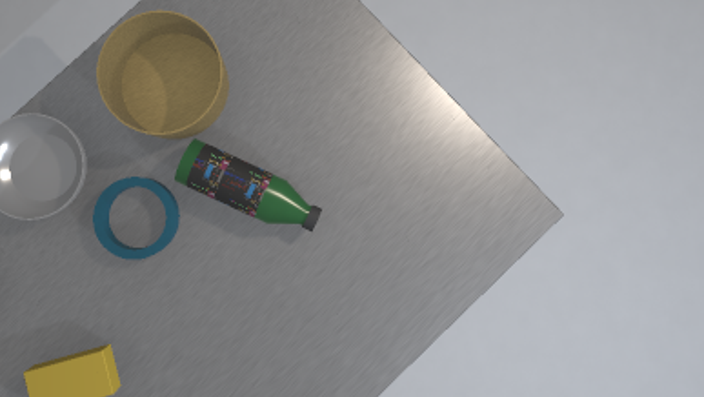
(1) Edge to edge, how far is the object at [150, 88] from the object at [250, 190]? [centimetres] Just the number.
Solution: 0.7
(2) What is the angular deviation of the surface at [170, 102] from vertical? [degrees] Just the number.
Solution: 90
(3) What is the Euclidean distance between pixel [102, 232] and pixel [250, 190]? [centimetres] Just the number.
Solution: 18.8
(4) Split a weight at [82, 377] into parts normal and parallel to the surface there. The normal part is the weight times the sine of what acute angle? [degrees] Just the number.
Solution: 90
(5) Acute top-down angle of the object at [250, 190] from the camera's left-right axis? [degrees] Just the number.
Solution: 25
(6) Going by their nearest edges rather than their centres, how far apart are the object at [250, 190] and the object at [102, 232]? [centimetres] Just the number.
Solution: 1.7
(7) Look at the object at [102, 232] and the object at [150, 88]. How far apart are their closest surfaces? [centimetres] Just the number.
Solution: 5.2
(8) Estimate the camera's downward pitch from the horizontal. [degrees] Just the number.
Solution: 84
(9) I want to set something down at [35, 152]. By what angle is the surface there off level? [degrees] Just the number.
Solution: 0
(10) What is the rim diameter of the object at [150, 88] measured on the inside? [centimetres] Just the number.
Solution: 13.6
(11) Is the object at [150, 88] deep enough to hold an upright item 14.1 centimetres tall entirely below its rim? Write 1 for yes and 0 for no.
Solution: 0
